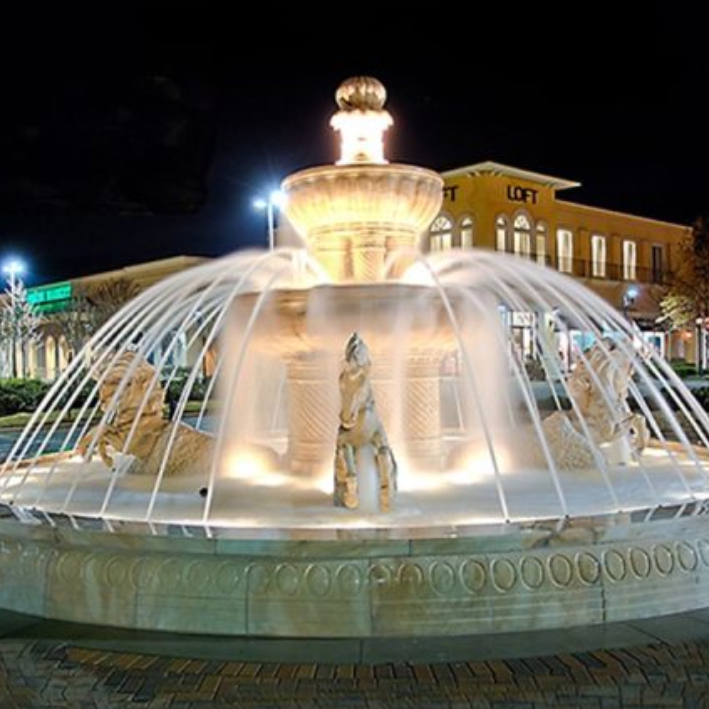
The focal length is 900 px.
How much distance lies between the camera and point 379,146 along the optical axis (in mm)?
12331

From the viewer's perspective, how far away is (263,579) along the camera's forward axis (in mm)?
6084

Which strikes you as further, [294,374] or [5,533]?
[294,374]

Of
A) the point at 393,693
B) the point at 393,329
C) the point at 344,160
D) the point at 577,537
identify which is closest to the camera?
the point at 393,693

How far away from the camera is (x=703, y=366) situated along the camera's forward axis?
62862 mm

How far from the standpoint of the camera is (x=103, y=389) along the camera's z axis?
10.6 m

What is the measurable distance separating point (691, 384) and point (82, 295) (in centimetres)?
4100

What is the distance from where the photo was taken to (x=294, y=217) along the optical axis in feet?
38.5

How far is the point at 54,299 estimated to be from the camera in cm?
7270

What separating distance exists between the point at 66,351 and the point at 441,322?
2418 inches

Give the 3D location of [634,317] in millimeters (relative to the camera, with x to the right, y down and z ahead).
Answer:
(19765, -2600, 63768)

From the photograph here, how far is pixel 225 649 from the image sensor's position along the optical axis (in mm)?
5849

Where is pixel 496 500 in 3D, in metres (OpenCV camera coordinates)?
(1.38, 1.41, 8.71)

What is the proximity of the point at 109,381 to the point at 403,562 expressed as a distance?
18.8 feet

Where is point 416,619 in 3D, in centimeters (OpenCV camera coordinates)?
(41, 177, 598)

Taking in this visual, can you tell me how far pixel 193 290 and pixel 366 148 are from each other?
306cm

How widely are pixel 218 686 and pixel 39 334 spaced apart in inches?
2604

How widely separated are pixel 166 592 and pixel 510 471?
5.58 metres

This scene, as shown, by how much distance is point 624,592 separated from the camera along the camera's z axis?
20.8 feet

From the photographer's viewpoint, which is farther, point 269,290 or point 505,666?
point 269,290

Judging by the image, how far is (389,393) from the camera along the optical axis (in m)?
10.5

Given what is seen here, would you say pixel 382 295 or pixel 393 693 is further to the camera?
pixel 382 295

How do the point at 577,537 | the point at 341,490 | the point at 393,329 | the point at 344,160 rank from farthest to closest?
the point at 344,160 > the point at 393,329 > the point at 341,490 > the point at 577,537
